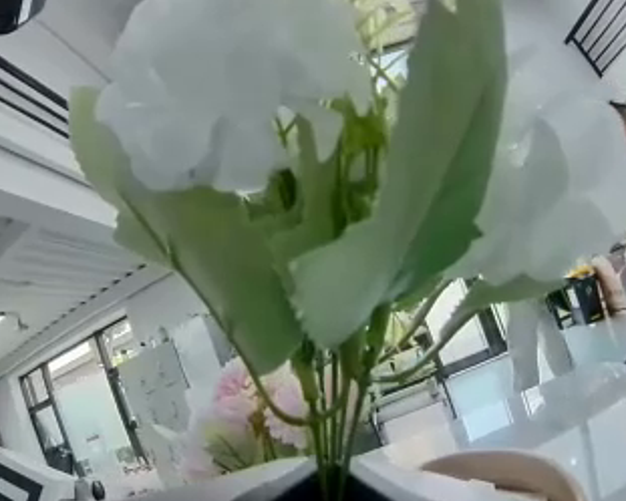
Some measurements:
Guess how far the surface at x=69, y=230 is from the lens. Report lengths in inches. The surface at x=69, y=230 sits about 80.3 inches away.
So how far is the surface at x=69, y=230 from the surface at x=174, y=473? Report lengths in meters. Roughly 2.767 meters in a straight line.
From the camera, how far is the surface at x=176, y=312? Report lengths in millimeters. Approximately 3560 millimeters.
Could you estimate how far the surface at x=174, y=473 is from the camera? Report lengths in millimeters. Maybe 2725 millimeters.
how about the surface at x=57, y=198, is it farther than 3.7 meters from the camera No.
